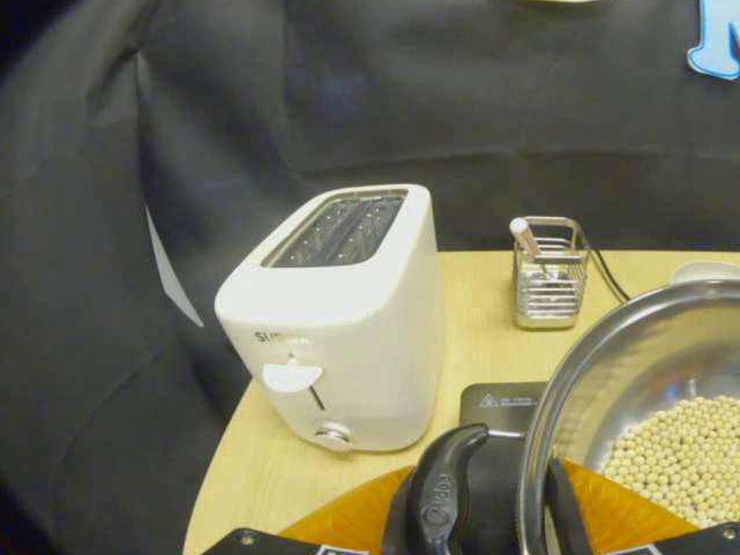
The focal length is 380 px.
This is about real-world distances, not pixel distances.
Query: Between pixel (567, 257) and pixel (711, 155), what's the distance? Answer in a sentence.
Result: My estimate is 43.6 cm.
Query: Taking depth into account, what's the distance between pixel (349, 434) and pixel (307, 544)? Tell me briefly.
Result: Around 18.7 cm, point to point.
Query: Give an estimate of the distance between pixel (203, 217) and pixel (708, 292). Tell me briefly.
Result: Close to 71.2 cm.
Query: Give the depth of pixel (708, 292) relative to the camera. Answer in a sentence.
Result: Its depth is about 15.0 cm.
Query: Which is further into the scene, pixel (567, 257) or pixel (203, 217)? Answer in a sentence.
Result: Pixel (203, 217) is the farther one.
